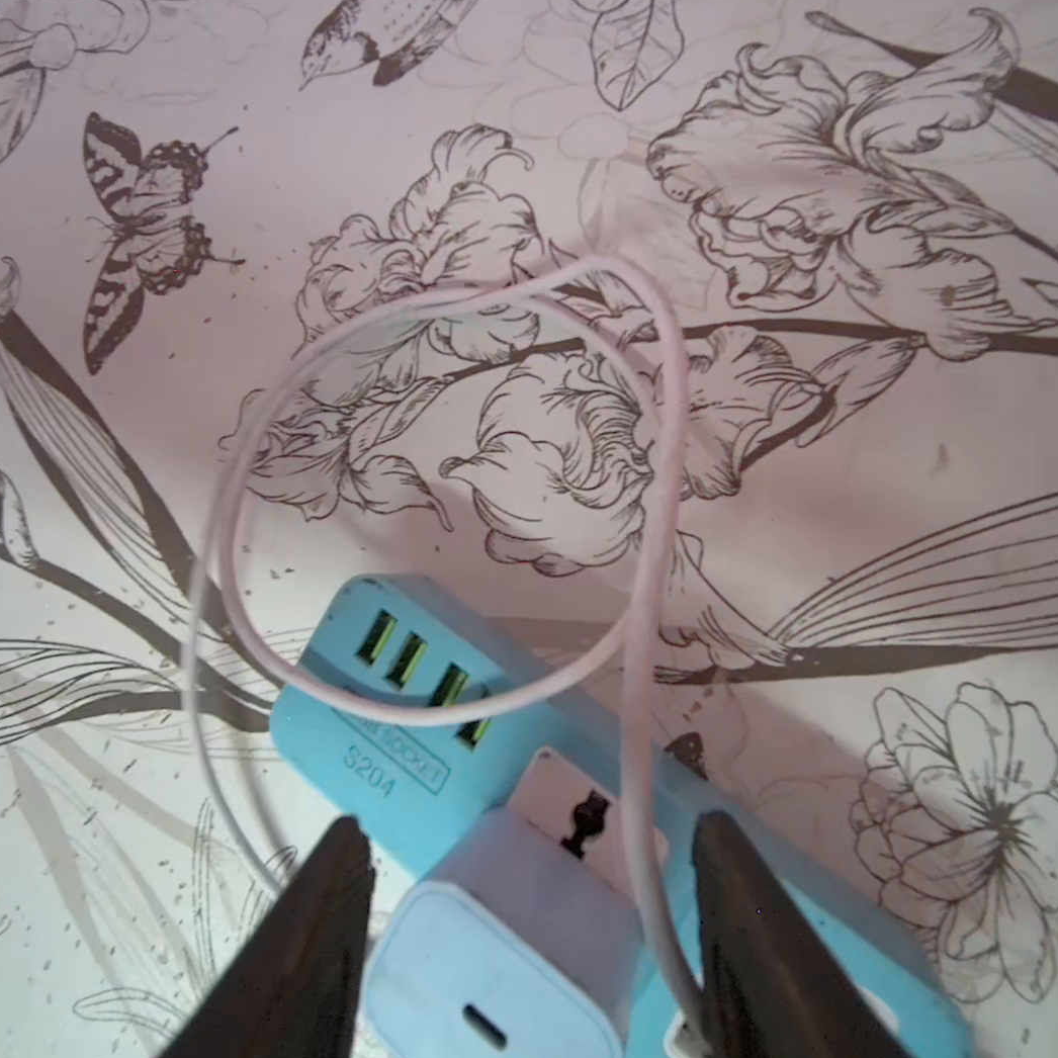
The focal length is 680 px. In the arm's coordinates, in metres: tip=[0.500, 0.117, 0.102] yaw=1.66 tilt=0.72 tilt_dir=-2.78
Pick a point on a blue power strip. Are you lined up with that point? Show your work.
Blue power strip: pixel (374, 735)
Spot straight below the gripper: (593, 777)
Gap right in the picture ≈ -0.052 m
Gap up in the picture ≈ 0.007 m
Picture right, in the arm's axes = (cos(yaw), sin(yaw)) = (cos(1.66), sin(1.66)) = (-0.089, 0.996)
Picture up, in the arm's axes = (-sin(yaw), cos(yaw)) = (-0.996, -0.089)
Move = gap right × picture right + gap up × picture up = -0.052 × (-0.089, 0.996) + 0.007 × (-0.996, -0.089) = (-0.002, -0.052) m
Target = tip + move = (0.500, 0.117) + (-0.002, -0.052) = (0.498, 0.065) m
Distance to move = √((-0.002)² + (-0.052)²) = 0.052 m
Lined up (within 0.02 m)? 0.052 ≥ 0.02, so no
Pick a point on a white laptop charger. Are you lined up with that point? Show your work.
White laptop charger: pixel (509, 946)
Spot straight below the gripper: (593, 777)
Gap right in the picture ≈ -0.008 m
Gap up in the picture ≈ -0.017 m
Picture right, in the arm's axes = (cos(yaw), sin(yaw)) = (cos(1.66), sin(1.66)) = (-0.089, 0.996)
Picture up, in the arm's axes = (-sin(yaw), cos(yaw)) = (-0.996, -0.089)
Move = gap right × picture right + gap up × picture up = -0.008 × (-0.089, 0.996) + (-0.017) × (-0.996, -0.089) = (0.018, -0.006) m
Target = tip + move = (0.500, 0.117) + (0.018, -0.006) = (0.518, 0.111) m
Distance to move = √(0.018² + (-0.006)²) = 0.019 m
Lined up (within 0.02 m)? 0.019 < 0.02, so yes
